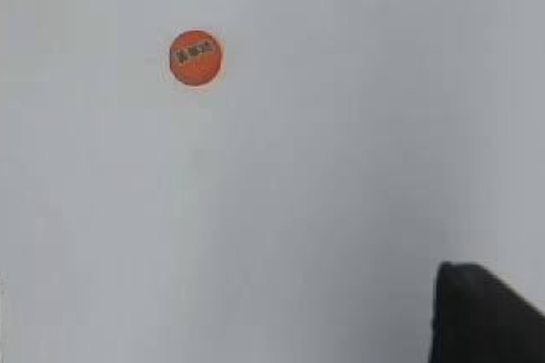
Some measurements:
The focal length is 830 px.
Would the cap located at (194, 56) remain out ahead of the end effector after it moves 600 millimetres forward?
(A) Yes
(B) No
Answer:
B
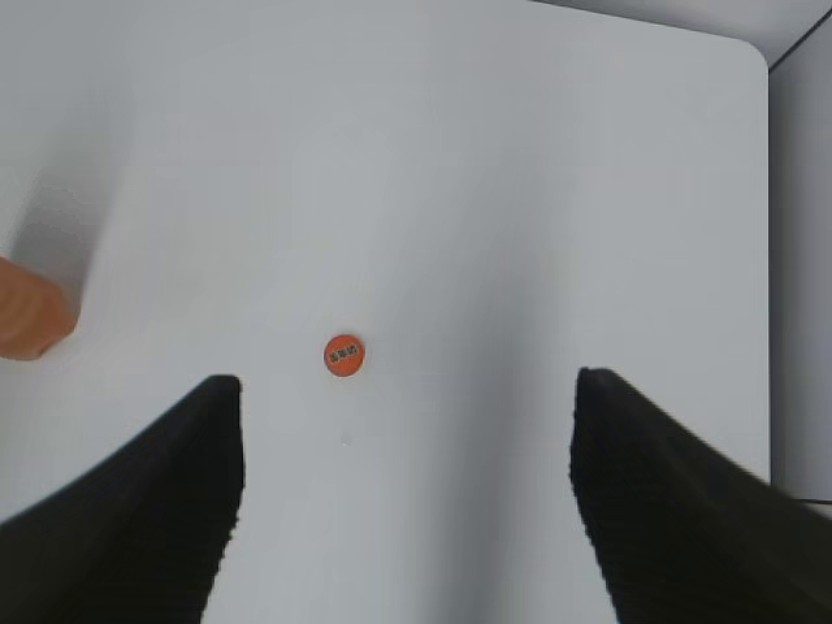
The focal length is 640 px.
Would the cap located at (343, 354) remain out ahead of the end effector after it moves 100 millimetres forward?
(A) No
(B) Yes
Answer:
B
